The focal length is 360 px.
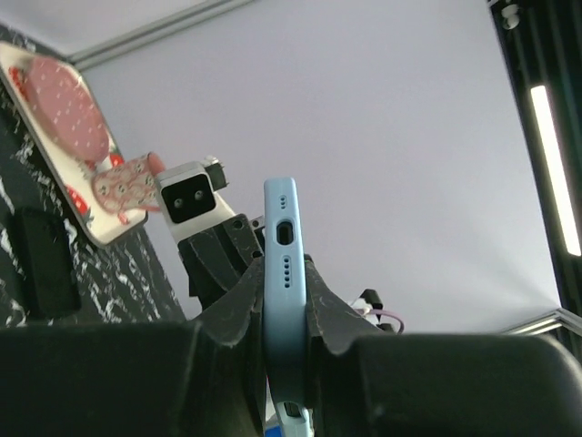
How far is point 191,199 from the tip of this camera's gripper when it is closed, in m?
0.178

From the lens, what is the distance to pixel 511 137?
864 mm

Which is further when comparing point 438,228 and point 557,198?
point 557,198

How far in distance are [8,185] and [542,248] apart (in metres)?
1.136

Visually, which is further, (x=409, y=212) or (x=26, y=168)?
(x=409, y=212)

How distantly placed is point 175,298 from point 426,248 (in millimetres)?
639

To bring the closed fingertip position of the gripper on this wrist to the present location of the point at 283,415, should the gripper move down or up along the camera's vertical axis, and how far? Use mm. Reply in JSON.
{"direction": "down", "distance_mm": 38}

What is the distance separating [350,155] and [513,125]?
40.5 cm

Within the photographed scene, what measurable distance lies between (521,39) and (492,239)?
1933 mm

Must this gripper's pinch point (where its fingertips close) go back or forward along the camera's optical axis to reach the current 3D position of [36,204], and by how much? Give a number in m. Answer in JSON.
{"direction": "forward", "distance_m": 0.355}

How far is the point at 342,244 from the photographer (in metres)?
0.911

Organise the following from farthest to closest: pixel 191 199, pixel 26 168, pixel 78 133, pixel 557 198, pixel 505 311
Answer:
1. pixel 557 198
2. pixel 505 311
3. pixel 78 133
4. pixel 26 168
5. pixel 191 199

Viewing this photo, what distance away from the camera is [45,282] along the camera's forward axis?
460mm

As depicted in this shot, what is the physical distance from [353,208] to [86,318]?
616 mm

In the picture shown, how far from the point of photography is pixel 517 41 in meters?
2.191

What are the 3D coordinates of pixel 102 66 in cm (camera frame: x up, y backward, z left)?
(36.2, -82.0, 44.4)

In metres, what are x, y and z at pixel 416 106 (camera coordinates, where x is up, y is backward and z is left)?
(0.276, -0.849, -0.300)

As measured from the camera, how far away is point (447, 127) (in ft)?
2.816

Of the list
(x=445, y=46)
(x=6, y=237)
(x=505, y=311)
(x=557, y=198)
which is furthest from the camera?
(x=557, y=198)

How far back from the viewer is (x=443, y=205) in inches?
35.22

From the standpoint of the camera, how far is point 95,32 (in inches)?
29.39

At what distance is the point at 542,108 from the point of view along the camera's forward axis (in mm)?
2205

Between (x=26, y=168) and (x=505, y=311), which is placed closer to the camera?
(x=26, y=168)

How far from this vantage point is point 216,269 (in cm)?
27.2

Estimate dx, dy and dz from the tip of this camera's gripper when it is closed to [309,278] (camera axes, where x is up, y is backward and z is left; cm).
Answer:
(0.1, 3.1, -0.8)

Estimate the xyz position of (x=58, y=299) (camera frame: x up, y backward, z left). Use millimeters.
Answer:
(-105, -473, 315)

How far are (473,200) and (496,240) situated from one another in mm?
128
